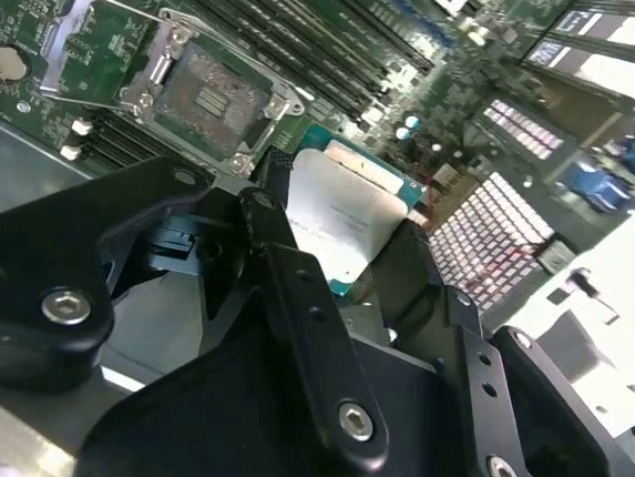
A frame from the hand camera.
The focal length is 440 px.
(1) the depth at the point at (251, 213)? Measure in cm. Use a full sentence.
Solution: The photo places the point at (251, 213) at a depth of 10.5 centimeters.
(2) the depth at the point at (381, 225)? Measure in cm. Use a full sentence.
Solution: The photo places the point at (381, 225) at a depth of 15.2 centimeters.
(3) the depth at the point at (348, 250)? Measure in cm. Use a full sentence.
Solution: The photo places the point at (348, 250) at a depth of 15.7 centimeters.
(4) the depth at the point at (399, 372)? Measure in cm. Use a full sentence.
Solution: The photo places the point at (399, 372) at a depth of 9.0 centimeters.
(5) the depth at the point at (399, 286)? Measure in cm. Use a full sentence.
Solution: The photo places the point at (399, 286) at a depth of 14.1 centimeters.
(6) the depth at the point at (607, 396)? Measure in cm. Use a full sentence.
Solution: The photo places the point at (607, 396) at a depth of 46.5 centimeters.
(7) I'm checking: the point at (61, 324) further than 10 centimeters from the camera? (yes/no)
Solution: no
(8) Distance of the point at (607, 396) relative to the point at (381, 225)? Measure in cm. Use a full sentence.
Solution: The estimated distance from the point at (607, 396) to the point at (381, 225) is 45.5 centimeters.
